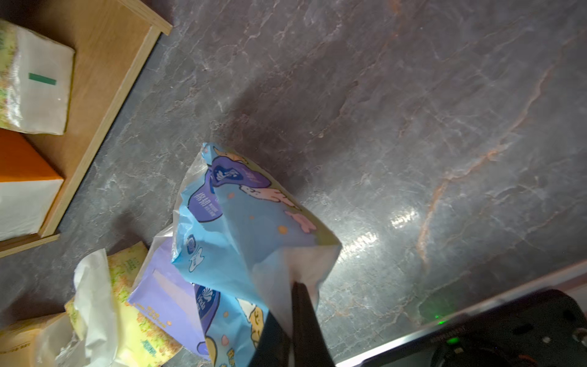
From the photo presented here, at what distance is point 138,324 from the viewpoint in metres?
0.212

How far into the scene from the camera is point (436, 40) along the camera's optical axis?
18.1 cm

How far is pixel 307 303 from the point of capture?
80 millimetres

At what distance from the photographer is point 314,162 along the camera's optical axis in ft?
0.701

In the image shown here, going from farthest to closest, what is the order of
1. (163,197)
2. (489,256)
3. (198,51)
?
(163,197)
(198,51)
(489,256)

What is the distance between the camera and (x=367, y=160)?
20.3 centimetres

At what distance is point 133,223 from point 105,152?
91 millimetres

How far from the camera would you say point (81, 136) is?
24.2 centimetres

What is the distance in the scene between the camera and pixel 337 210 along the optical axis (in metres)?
0.215

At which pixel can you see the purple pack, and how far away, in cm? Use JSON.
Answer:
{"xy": [162, 292], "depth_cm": 19.6}

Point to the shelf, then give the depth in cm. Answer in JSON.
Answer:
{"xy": [105, 57], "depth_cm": 22.3}

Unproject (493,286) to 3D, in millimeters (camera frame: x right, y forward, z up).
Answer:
(192, 193, -94)

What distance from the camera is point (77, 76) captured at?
23.2 cm

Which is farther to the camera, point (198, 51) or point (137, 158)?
point (137, 158)

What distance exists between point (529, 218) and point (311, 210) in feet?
0.636

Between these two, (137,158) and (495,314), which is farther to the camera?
(137,158)

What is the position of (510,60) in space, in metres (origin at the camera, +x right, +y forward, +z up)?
(0.186, 0.172, 0.094)

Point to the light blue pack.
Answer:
(241, 229)

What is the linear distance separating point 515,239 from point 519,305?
62 mm

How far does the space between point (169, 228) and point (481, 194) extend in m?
0.299
